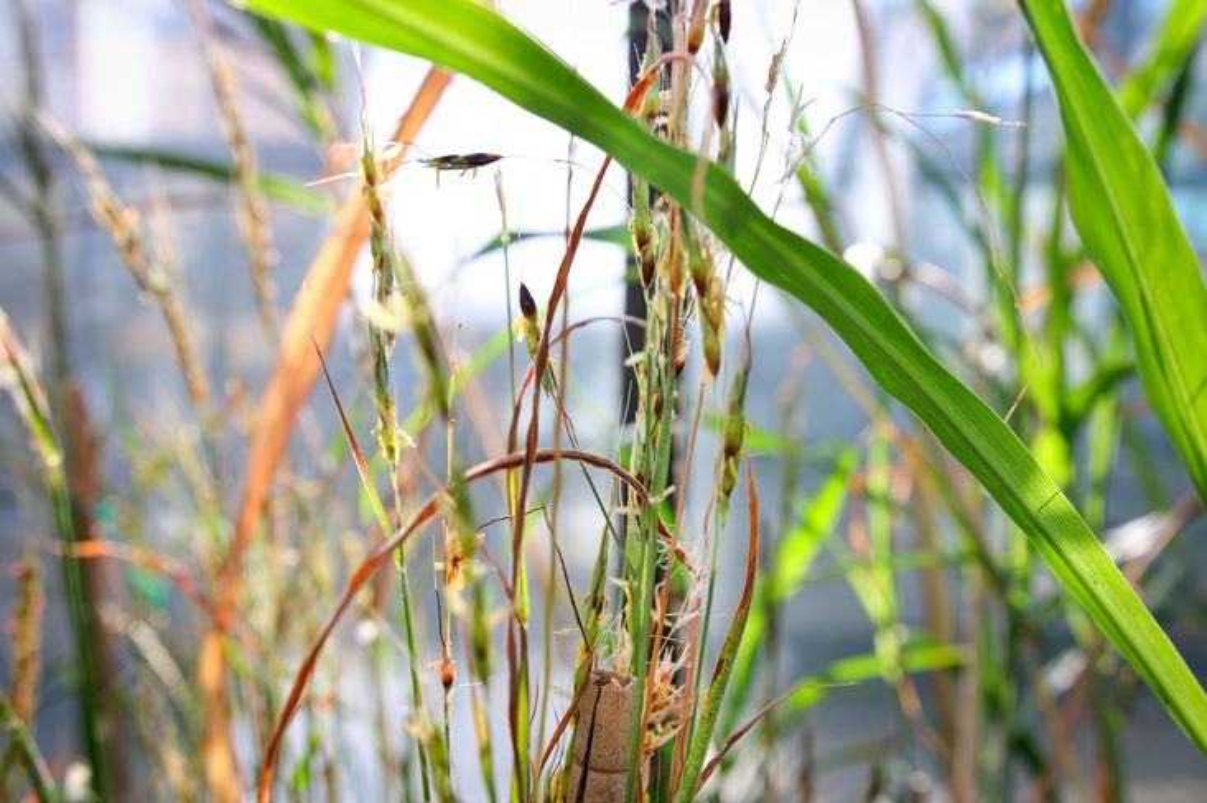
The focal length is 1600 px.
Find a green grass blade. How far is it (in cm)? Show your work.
Pixel: (223, 175)
Endpoints: (91, 142), (335, 204)
Apparent span = sqrt((335 - 91)**2 + (204 - 142)**2) = 252 px
Actual span ~ 8.0 cm
Distance = focal length * actual span / apparent span = 1600 * 8.0 / 252 = 50.8 cm
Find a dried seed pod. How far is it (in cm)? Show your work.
Pixel: (713, 326)
Endpoints: (713, 282), (713, 375)
Apparent span = 375 - 282 = 93 px
Actual span ~ 1.5 cm
Distance = focal length * actual span / apparent span = 1600 * 1.5 / 93 = 25.8 cm
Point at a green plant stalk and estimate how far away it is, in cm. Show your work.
Pixel: (649, 512)
Endpoints: (629, 798), (664, 280)
Apparent span = sqrt((664 - 629)**2 + (798 - 280)**2) = 519 px
Actual span ~ 8.9 cm
Distance = focal length * actual span / apparent span = 1600 * 8.9 / 519 = 27.4 cm
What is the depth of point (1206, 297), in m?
0.325
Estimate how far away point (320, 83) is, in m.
0.514
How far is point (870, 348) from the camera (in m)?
0.284
